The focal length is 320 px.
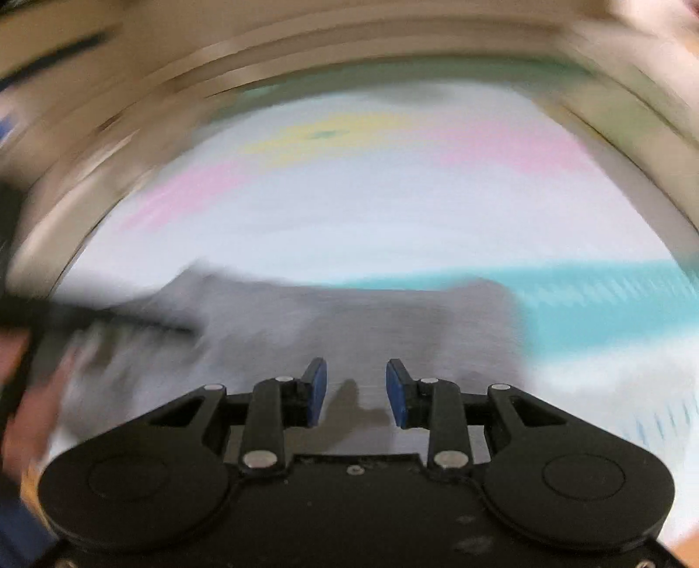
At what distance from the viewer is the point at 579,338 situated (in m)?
0.229

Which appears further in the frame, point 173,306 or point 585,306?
point 173,306

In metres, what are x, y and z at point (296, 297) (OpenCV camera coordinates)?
(-0.053, 0.012, 0.310)

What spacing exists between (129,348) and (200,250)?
0.185 m

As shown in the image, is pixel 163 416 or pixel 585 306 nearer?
pixel 163 416

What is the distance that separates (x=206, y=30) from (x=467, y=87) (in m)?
1.017

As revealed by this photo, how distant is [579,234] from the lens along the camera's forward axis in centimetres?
31.7

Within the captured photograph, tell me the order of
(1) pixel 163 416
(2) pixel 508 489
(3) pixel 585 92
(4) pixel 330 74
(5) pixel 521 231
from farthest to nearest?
(4) pixel 330 74
(3) pixel 585 92
(5) pixel 521 231
(1) pixel 163 416
(2) pixel 508 489

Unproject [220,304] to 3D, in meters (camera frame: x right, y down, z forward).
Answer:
(-0.140, 0.021, 0.326)

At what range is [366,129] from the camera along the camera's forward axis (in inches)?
23.88

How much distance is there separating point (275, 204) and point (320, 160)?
13.6 centimetres

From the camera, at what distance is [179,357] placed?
0.955ft

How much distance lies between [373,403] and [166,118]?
3.791ft

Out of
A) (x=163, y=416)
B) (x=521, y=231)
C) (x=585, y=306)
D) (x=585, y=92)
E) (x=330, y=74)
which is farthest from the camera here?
(x=330, y=74)

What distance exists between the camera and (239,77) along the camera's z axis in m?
1.022

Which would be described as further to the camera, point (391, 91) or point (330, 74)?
point (330, 74)

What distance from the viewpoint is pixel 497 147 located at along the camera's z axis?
1.577 ft

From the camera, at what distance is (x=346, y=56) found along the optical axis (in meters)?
0.967

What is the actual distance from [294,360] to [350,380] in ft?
0.176

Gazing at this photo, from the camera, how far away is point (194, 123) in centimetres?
91.4

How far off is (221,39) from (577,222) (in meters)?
1.332

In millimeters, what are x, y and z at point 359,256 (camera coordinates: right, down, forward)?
(9, -32, 366)

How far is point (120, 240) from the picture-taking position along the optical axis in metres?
0.526
